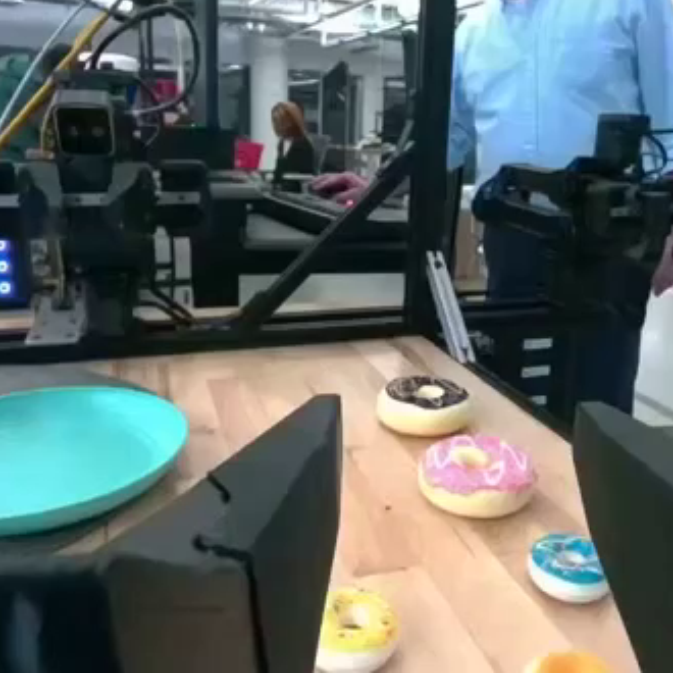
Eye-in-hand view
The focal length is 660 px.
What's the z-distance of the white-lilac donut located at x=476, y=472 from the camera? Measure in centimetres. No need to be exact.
44
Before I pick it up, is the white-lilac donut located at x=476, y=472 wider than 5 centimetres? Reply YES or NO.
YES
